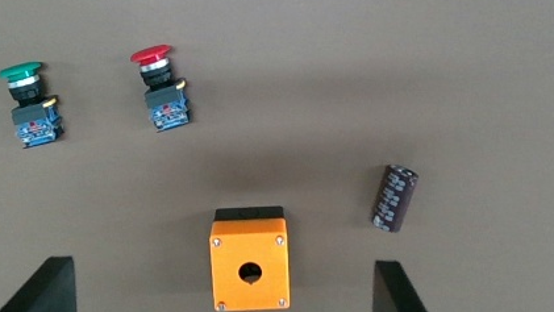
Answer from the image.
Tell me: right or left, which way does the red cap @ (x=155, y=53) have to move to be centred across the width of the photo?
right

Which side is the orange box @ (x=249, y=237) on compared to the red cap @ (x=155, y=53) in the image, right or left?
right

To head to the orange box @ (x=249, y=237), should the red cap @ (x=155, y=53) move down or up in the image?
down

